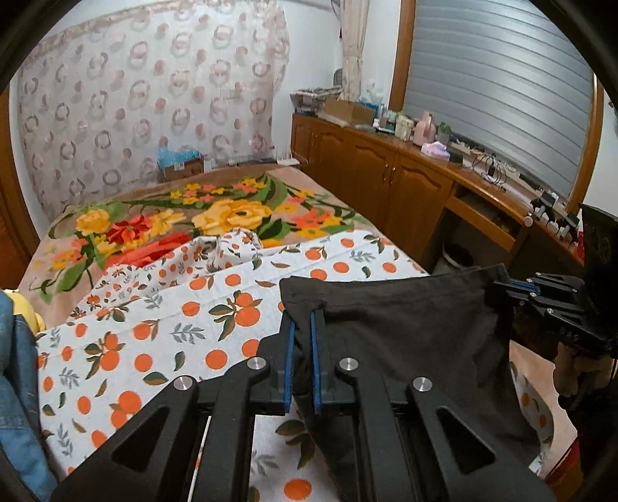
The camera is separated from the surface at (x=492, y=149) by 96.8 centimeters.
Along the camera's viewing axis, the surface at (x=205, y=193) is 100.7 centimeters out.
The distance separating the surface at (x=330, y=406) and the surface at (x=248, y=88) is roughly 197.3 centimeters.
The estimated depth of the surface at (x=430, y=158) from the camera is 103.9 centimeters.
